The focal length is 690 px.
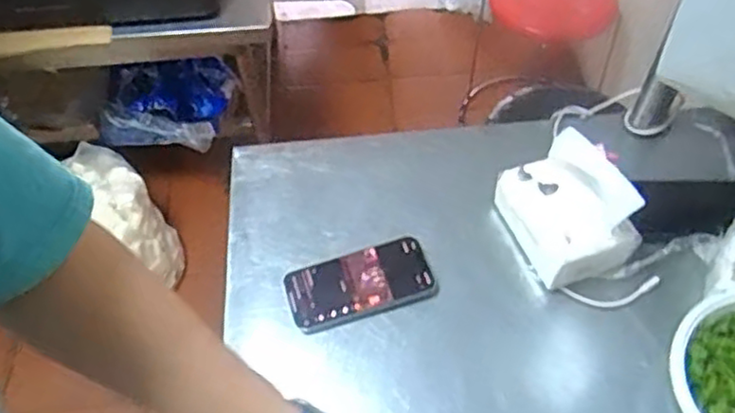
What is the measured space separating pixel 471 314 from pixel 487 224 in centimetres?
10.8

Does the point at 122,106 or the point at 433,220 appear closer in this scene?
the point at 433,220

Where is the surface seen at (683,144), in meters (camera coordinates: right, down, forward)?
(0.377, -0.074, 0.828)

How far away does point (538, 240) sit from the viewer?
0.68 metres

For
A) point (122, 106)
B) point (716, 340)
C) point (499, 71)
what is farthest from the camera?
point (499, 71)

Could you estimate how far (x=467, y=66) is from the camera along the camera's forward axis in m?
2.05

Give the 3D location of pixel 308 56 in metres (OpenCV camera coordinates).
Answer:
(-0.186, -0.472, 2.179)

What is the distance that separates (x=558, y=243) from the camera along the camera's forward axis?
2.179 feet

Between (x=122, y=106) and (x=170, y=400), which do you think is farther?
(x=122, y=106)

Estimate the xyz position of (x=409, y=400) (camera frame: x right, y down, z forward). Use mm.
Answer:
(38, 176, 632)

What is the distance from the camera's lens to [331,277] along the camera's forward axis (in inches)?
27.54

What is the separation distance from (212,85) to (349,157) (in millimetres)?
930

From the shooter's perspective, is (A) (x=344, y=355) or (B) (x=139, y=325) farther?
(A) (x=344, y=355)

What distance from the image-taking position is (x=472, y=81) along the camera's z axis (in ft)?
6.61

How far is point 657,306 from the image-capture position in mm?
664

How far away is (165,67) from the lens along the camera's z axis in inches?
64.07

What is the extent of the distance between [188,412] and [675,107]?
0.66 m

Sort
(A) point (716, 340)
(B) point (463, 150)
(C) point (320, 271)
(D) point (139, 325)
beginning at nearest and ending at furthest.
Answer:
(D) point (139, 325) < (A) point (716, 340) < (C) point (320, 271) < (B) point (463, 150)

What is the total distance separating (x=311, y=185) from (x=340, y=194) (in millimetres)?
39

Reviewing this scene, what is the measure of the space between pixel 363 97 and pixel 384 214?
4.685 ft

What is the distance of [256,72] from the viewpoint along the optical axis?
5.056 feet

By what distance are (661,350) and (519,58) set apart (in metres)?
1.50

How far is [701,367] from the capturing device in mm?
608
